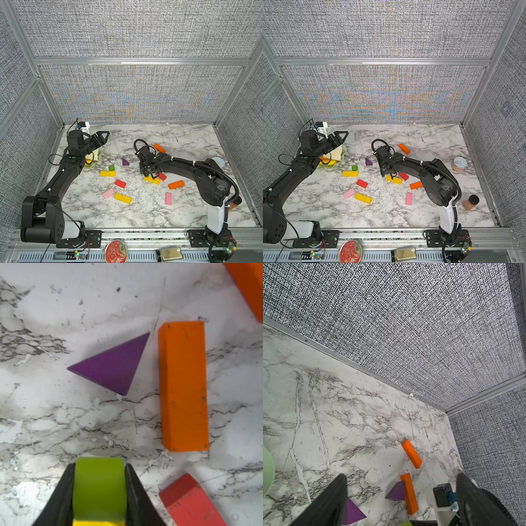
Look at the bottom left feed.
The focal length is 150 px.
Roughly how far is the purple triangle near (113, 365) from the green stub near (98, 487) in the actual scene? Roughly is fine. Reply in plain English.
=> Around 6 centimetres.
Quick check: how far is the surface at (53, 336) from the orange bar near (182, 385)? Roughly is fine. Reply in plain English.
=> They're about 11 centimetres apart.
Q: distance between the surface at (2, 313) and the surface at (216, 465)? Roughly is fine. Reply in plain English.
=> Just about 21 centimetres.
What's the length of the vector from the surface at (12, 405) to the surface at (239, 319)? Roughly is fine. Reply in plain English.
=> The distance is about 20 centimetres.
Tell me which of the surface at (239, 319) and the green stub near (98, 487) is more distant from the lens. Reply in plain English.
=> Probably the surface at (239, 319).
